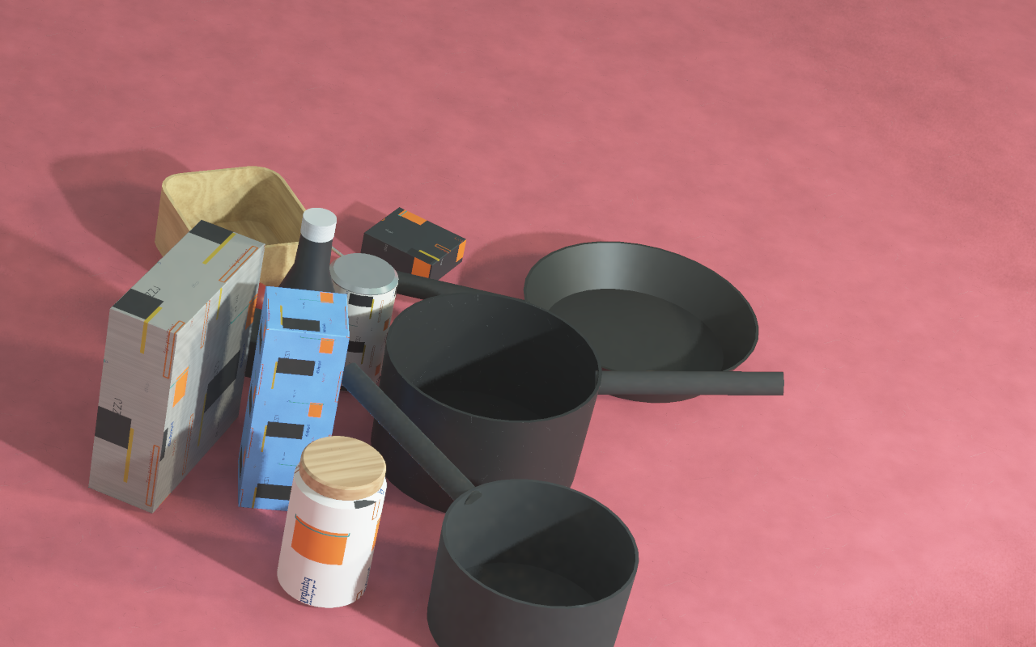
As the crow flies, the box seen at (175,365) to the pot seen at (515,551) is 0.35 metres.
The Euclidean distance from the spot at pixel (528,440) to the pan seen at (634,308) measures 0.40 metres.
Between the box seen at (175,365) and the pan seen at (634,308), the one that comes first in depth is the box.
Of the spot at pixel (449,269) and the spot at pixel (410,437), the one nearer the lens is the spot at pixel (410,437).
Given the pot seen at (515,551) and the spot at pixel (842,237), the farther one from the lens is the spot at pixel (842,237).
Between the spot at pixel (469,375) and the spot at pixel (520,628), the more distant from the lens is the spot at pixel (469,375).
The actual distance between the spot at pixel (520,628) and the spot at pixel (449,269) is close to 0.62 metres.
